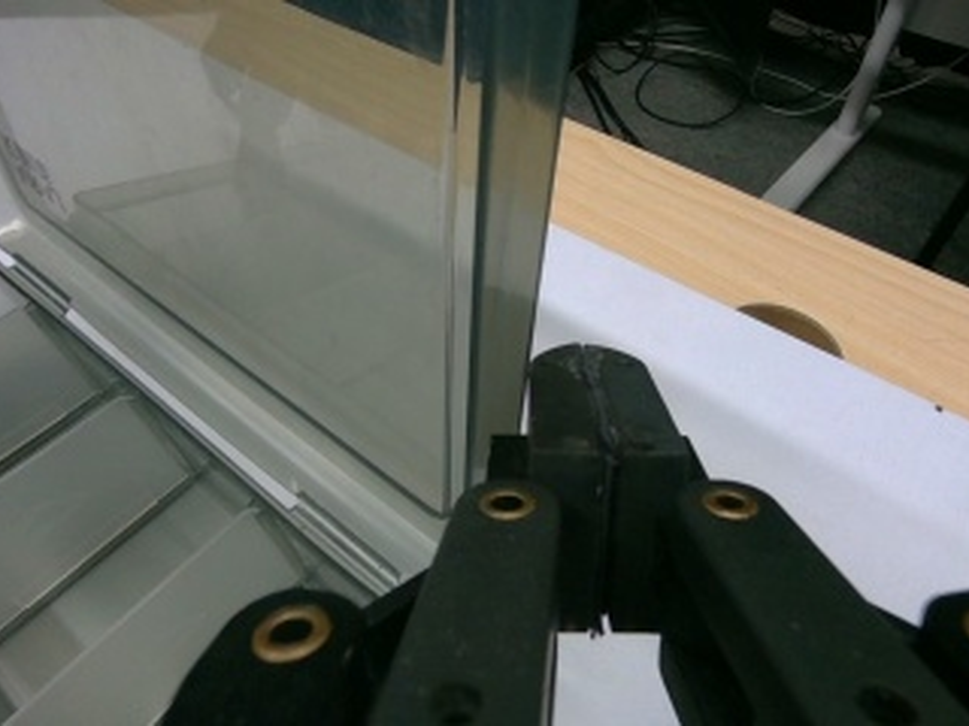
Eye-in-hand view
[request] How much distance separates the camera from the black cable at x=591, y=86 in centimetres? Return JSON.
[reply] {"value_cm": 155.7}
